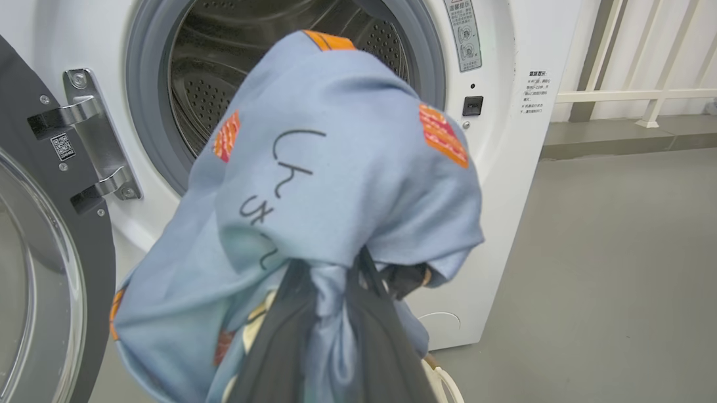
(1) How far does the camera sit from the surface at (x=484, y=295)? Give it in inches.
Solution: 20.8 in.
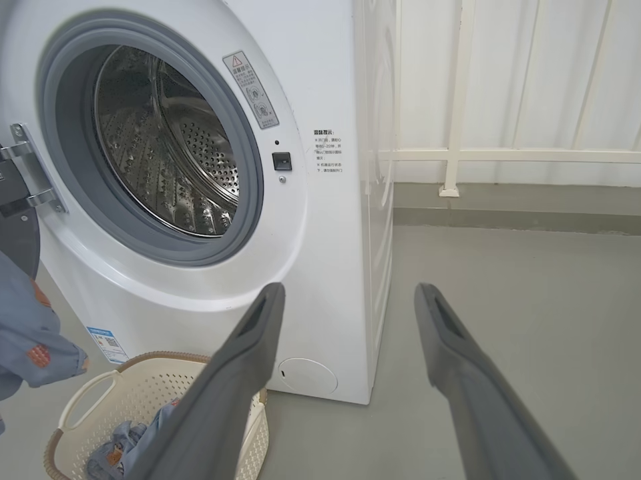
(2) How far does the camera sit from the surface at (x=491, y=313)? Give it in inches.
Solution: 29.9 in.
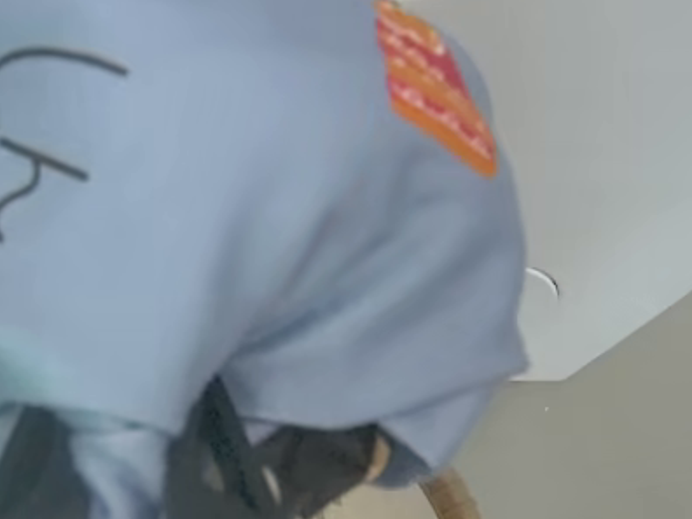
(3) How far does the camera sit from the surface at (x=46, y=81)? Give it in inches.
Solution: 3.3 in.
